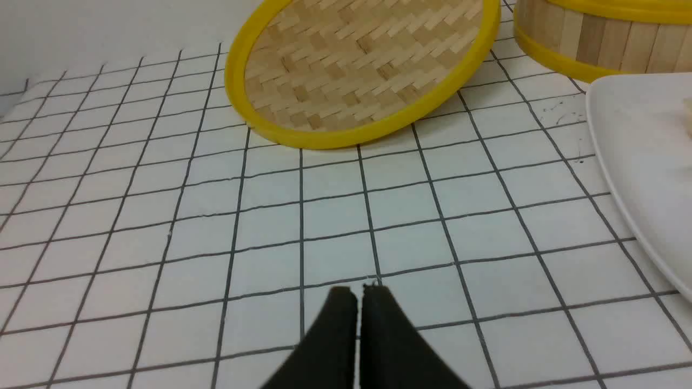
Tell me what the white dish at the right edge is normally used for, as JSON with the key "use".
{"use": "holding or serving food"}
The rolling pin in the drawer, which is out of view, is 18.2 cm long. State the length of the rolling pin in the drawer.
18.2 cm
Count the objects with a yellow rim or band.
There are two objects with a yellow rim or band.
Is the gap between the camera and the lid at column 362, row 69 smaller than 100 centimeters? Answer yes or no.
Yes.
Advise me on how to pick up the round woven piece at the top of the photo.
Grip it gently by its rim so the woven centre isn't bent or pierced.
